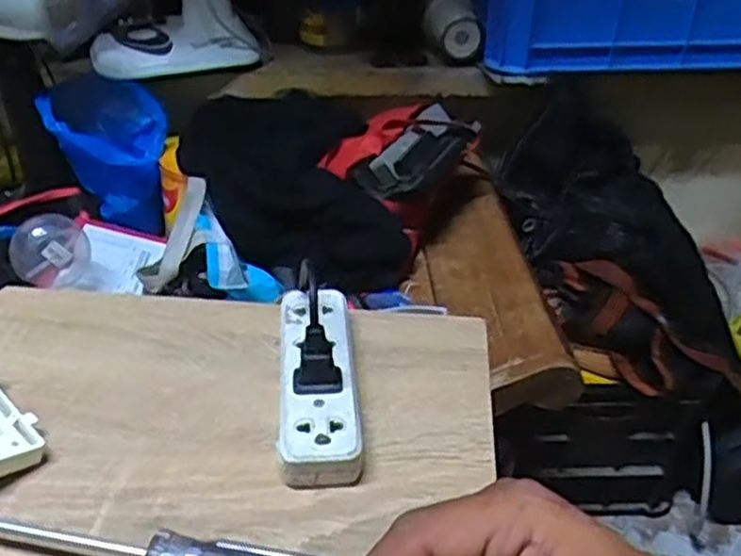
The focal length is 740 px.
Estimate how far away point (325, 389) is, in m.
0.419
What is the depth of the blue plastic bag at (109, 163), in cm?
112.4
